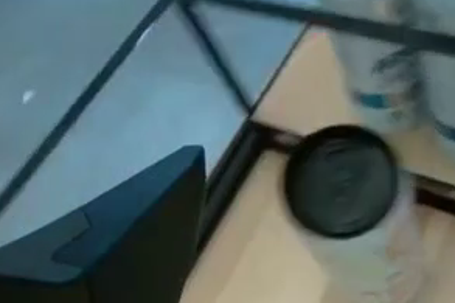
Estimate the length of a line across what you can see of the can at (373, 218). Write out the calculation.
True size ≈ 5.0 cm
Opposite edges: (315, 257), (413, 192)
Apparent size = √((413 - 315)² + (257 - 192)²) = 118 px
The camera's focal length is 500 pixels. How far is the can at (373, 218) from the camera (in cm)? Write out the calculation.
Distance from the camera = focal length · true size / apparent size = 500 · 5.0 / 118 = 21.2 cm
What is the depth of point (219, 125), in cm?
160.2
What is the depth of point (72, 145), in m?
1.725
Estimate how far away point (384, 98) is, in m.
0.309
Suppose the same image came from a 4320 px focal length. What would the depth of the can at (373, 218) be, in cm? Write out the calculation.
Distance from the camera = focal length · true size / apparent size = 4320 · 5.0 / 118 = 183.1 cm
